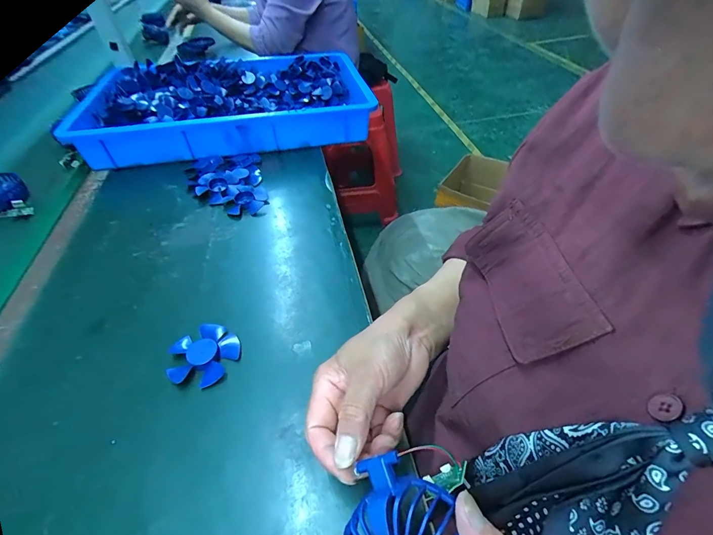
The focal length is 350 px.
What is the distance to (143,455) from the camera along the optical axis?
12.01 inches

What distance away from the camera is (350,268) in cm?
45.9

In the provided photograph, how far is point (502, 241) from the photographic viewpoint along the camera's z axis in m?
0.247

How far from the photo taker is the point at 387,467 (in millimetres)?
218

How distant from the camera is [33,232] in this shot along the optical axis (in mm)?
582

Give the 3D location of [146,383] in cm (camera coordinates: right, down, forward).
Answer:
(-21.3, 11.8, 35.1)

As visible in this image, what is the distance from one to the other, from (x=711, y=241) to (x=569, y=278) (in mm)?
61

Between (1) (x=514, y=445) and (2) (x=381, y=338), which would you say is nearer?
(1) (x=514, y=445)

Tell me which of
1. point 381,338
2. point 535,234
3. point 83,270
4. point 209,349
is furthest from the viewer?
point 83,270

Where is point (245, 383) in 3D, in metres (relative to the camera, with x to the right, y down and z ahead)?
(-0.113, 0.118, 0.352)

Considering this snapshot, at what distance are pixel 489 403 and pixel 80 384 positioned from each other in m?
0.394

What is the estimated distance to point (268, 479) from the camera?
0.947 ft

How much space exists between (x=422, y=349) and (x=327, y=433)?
3.92 inches

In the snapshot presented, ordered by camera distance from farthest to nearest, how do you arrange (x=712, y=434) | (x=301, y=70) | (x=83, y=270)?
(x=301, y=70) > (x=83, y=270) > (x=712, y=434)

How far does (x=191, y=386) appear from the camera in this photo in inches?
13.65

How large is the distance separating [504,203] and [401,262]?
26.30 inches

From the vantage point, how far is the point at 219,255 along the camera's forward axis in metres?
0.491

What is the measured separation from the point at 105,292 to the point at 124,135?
1.039 ft

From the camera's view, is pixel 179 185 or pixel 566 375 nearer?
pixel 566 375

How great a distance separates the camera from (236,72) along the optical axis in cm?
83.7

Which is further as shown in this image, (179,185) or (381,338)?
(179,185)

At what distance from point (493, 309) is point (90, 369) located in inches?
16.01

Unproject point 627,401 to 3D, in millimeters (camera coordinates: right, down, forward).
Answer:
(127, 63, 162)
